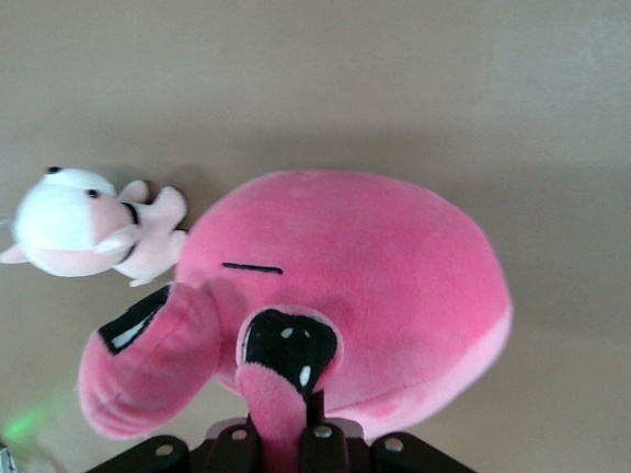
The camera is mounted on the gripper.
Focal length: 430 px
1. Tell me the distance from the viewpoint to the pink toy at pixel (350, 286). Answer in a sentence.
The camera is separated from the pink toy at pixel (350, 286) by 167 mm.
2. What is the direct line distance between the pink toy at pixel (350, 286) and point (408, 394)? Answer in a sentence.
The 3D distance between the pink toy at pixel (350, 286) and point (408, 394) comes to 46 mm.
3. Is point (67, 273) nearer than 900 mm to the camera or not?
yes
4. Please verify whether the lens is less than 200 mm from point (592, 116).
no
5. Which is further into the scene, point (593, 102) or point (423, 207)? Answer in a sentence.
Between point (593, 102) and point (423, 207), the one lying at greater depth is point (593, 102).
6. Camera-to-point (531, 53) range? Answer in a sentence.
From where the picture was taken, point (531, 53) is about 361 mm away.
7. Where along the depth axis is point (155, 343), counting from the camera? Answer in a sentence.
From the lens, point (155, 343) is about 158 mm away.
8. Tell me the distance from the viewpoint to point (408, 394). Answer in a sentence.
The distance from the camera to point (408, 394) is 158 mm.
